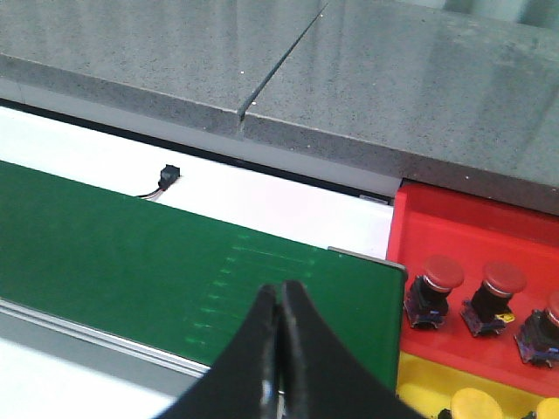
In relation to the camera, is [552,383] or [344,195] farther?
[344,195]

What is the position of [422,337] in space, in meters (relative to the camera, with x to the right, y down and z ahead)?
(0.145, 0.137, 0.431)

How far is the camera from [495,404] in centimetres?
31.0

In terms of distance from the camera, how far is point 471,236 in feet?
1.811

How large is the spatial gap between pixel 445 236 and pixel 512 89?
31.1 cm

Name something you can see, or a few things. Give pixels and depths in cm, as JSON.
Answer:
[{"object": "yellow tray", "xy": [420, 371], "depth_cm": 38.9}, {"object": "red tray", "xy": [455, 223], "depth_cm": 56.7}]

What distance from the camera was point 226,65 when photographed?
2.179 ft

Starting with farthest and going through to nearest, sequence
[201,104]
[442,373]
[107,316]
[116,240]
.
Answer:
[201,104] → [116,240] → [442,373] → [107,316]

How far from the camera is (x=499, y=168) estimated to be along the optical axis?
1.678 feet

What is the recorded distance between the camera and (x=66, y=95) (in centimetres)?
63.5

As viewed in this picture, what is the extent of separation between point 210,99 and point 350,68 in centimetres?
25.3

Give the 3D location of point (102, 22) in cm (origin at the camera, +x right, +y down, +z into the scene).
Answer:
(-29.7, -30.3, 74.1)

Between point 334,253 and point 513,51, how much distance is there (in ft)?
2.179

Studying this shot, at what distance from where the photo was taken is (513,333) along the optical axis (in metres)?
0.443

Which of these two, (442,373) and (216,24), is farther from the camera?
(216,24)

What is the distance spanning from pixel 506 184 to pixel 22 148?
2.094 feet

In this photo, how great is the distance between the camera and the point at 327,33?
817 mm

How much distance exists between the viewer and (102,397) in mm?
369
